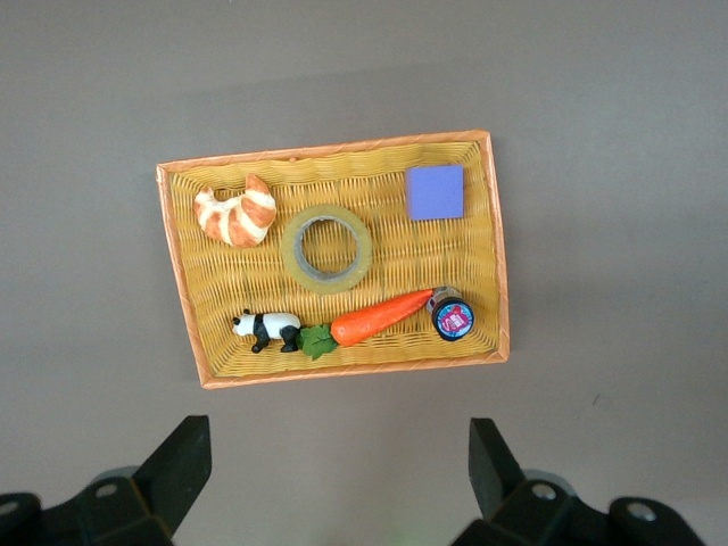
Q1. If the tape were moved to the opposite side of the gripper, would it then be to the right of the gripper from the camera's view?
A1. yes

Q2. Turn the image a quarter turn anticlockwise: which of the orange-and-white striped croissant toy near x=239, y=221 or the little black-and-white panda-looking toy near x=269, y=327 is then nearer the left-hand edge?
A2. the orange-and-white striped croissant toy

Q3. Is nudging the tape to the right in the camera frame the way to close the gap between it and the gripper?
A3. yes

